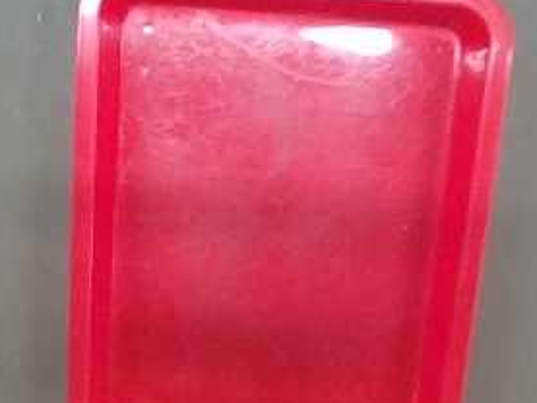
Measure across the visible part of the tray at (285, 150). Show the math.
Actual size ≈ 26.3 cm
Opposite edges: (74, 209), (484, 240)
Size in pixels = √((484 − 74)² + (240 − 209)²) = 411 px
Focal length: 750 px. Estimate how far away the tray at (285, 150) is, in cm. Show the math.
Distance from the camera = focal length × actual size / size in pixels = 750 × 26.3 / 411 = 48.0 cm
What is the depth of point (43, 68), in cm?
48.6
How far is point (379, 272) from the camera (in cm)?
51.4
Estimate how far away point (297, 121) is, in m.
0.492
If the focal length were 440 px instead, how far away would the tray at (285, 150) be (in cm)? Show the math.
Distance from the camera = focal length × actual size / size in pixels = 440 × 26.3 / 411 = 28.2 cm
